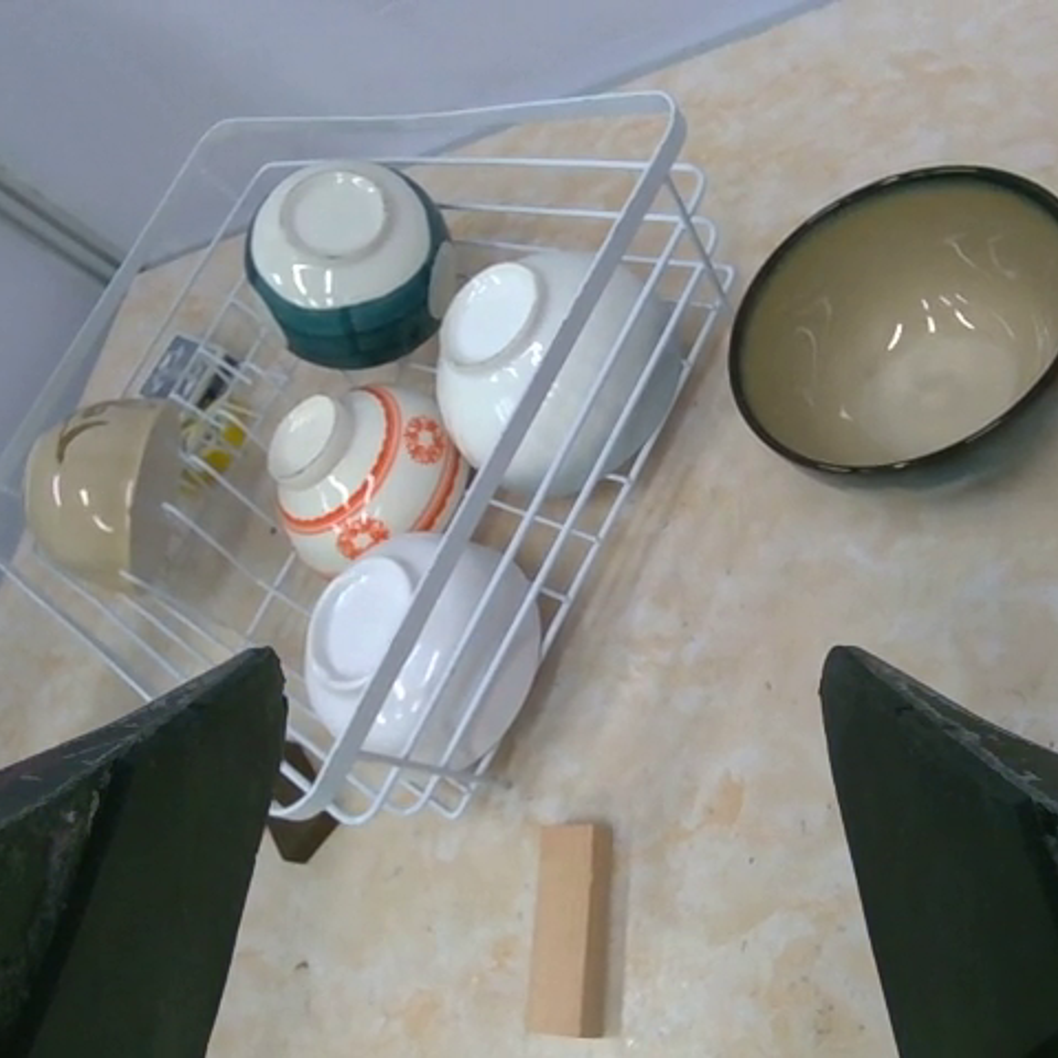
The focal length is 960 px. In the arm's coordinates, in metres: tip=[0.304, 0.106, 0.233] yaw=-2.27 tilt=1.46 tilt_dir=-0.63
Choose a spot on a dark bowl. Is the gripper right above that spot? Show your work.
Dark bowl: pixel (911, 325)
Where the gripper would land: (934, 909)
Gap right in the picture ≈ 0.042 m, ignoring height (the point only appears left of the landing spot because of the viewpoint)
Gap up in the picture ≈ 0.209 m
Picture right, in the arm's axes = (cos(yaw), sin(yaw)) = (cos(-2.27), sin(-2.27)) = (-0.644, -0.765)
Picture up, in the arm's axes = (-sin(yaw), cos(yaw)) = (0.765, -0.644)
Move = gap right * picture right + gap up * picture up = 0.042 * (-0.644, -0.765) + 0.209 * (0.765, -0.644) = (0.133, -0.167) m
New position = tip + move = (0.304, 0.106) + (0.133, -0.167) = (0.437, -0.061) m
Length of the move = sqrt(0.133^2 + (-0.167)^2) = 0.213 m
Lined up (within 0.02 m)? 0.213 >= 0.02, so no
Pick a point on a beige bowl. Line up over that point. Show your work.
Beige bowl: pixel (106, 457)
Where the gripper would land: (934, 909)
Gap right in the picture ≈ -0.347 m
Gap up in the picture ≈ 0.244 m
Picture right, in the arm's axes = (cos(yaw), sin(yaw)) = (cos(-2.27), sin(-2.27)) = (-0.644, -0.765)
Picture up, in the arm's axes = (-sin(yaw), cos(yaw)) = (0.765, -0.644)
Move = gap right * picture right + gap up * picture up = -0.347 * (-0.644, -0.765) + 0.244 * (0.765, -0.644) = (0.410, 0.108) m
New position = tip + move = (0.304, 0.106) + (0.410, 0.108) = (0.714, 0.214) m
Length of the move = sqrt(0.410^2 + 0.108^2) = 0.424 m
Already lined up (within 0.02 m)? 0.424 >= 0.02, so no
